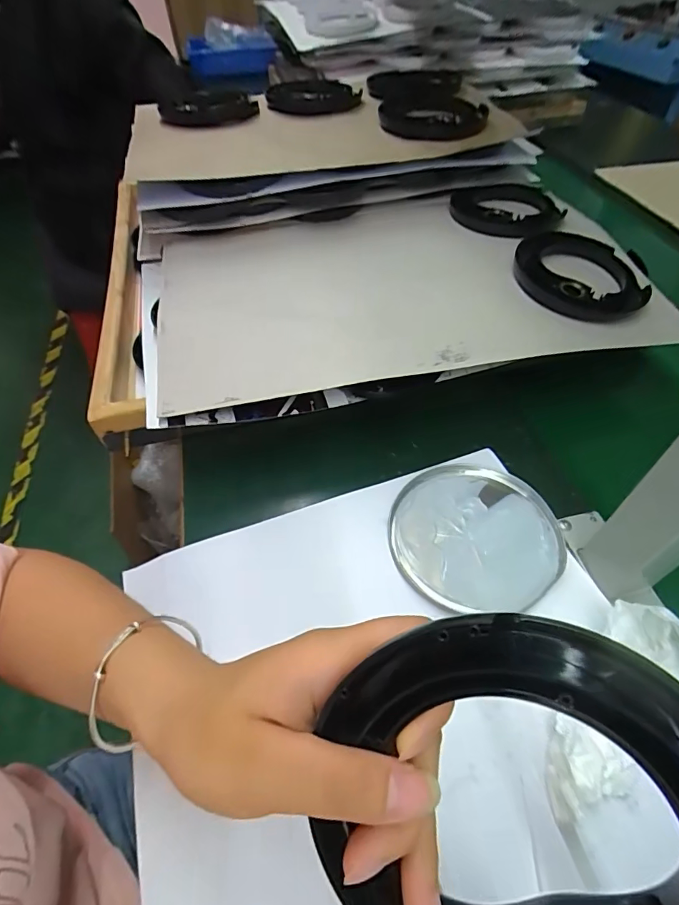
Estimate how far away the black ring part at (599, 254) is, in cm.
45.2
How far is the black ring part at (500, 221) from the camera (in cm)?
52.5
